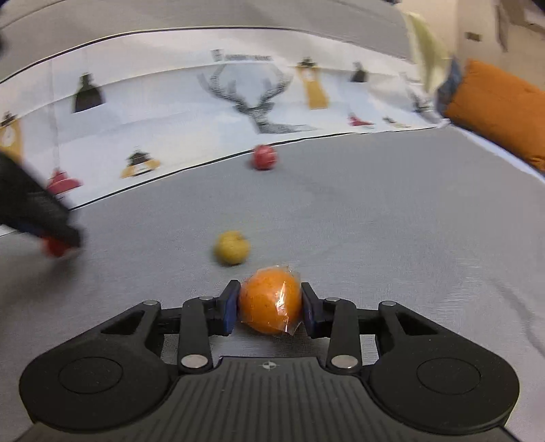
lens-to-orange fruit at pixel (269,298) distance - 11.3 centimeters
the small yellow-green fruit at pixel (231,246) - width - 2.5 centimeters
the small red fruit at pixel (264,154) width, estimated - 3.0 centimeters
camera depth of the small yellow-green fruit at pixel (231,246) - 18.5 centimeters
estimated 3D distance, the orange fruit at pixel (269,298) to the small red fruit at pixel (264,154) - 22.9 centimeters
